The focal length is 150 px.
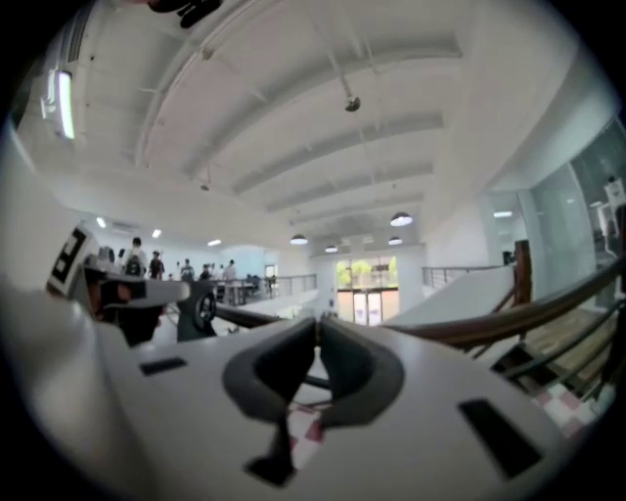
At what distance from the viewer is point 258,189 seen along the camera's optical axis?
14.775ft

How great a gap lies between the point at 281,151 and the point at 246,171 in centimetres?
123.7

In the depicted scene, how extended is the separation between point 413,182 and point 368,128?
2.500 m

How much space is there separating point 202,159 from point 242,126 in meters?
1.444

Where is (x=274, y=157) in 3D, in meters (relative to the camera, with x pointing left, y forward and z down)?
(1.011, 3.236, -2.210)

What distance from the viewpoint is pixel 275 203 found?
18.264 feet

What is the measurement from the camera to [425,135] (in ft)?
7.588

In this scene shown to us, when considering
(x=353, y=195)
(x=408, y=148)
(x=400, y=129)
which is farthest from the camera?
(x=353, y=195)

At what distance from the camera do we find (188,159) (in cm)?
256.4

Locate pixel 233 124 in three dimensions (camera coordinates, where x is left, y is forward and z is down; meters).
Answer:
(1.554, 2.097, -2.309)

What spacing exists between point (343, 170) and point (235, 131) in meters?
2.851

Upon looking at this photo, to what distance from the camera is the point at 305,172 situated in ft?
12.691

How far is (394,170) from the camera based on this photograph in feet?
12.033

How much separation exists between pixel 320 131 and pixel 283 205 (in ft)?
10.678

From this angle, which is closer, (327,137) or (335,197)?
(327,137)

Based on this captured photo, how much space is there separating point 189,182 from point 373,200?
239.43 inches

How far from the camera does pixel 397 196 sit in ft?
15.862

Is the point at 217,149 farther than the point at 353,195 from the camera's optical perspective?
No

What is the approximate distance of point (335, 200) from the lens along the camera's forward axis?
206.22 inches

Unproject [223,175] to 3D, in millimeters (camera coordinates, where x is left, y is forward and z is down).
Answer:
(2625, 3574, -2032)

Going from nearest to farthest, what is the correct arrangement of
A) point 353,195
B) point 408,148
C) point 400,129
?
point 400,129 → point 408,148 → point 353,195

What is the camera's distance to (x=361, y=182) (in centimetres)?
416.0
